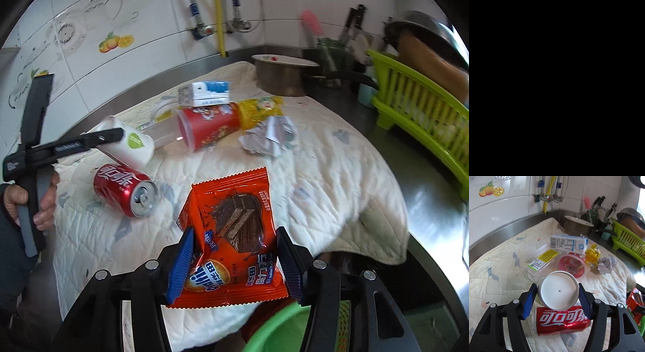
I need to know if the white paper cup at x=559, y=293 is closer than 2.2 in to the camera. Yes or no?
No.
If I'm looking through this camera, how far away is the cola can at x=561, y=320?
4.7 in.
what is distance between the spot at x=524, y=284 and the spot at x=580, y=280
6.9 in.
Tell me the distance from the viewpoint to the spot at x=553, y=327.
4.3 in.
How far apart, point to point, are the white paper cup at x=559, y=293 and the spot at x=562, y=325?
2.7 in.
